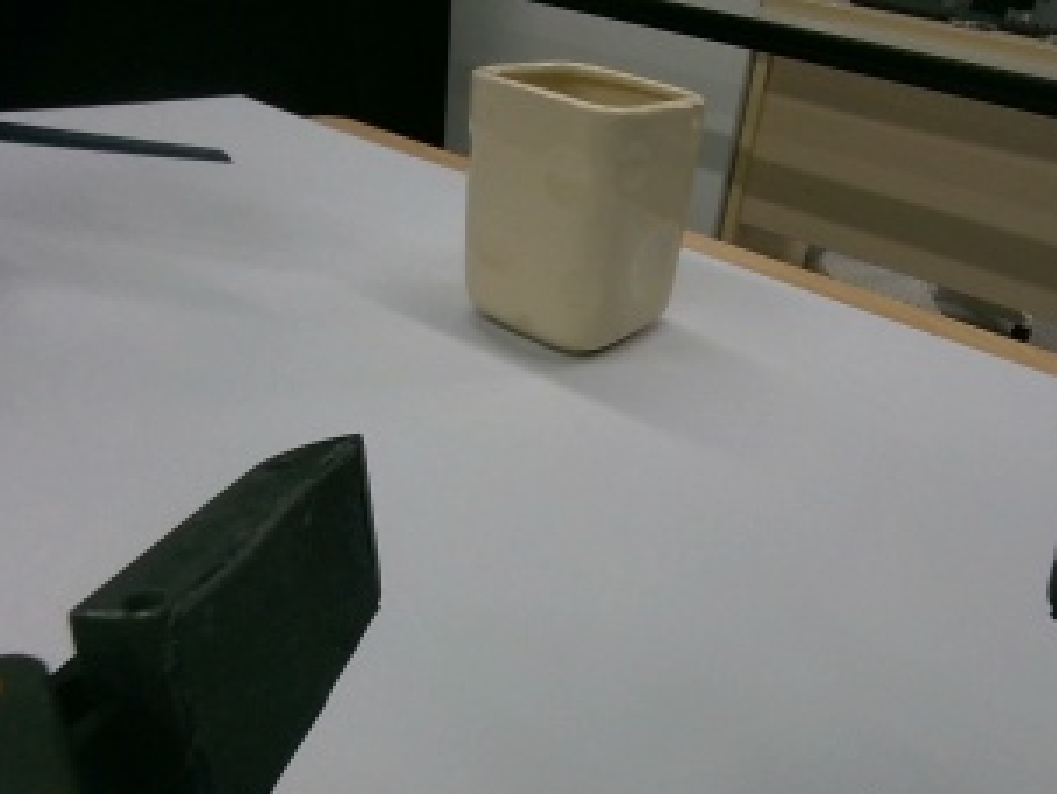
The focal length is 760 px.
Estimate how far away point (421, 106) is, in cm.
166.7
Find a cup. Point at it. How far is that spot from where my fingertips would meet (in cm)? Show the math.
Where the fingertips would meet: pixel (705, 464), depth ≈ 11.2 cm
Cup: pixel (582, 204), depth ≈ 29.5 cm
Ahead = object depth − fingertip depth = 29.5 − 11.2 = 18.3 cm
Right of the fingertips ≈ -3.3 cm
Down from the fingertips ≈ -9.0 cm
Total distance = √(ahead² + right² + down²) = √(18.3² + (-3.3)² + (-9.0)²) = 20.7 cm
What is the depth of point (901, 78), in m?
1.03
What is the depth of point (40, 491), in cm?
22.0
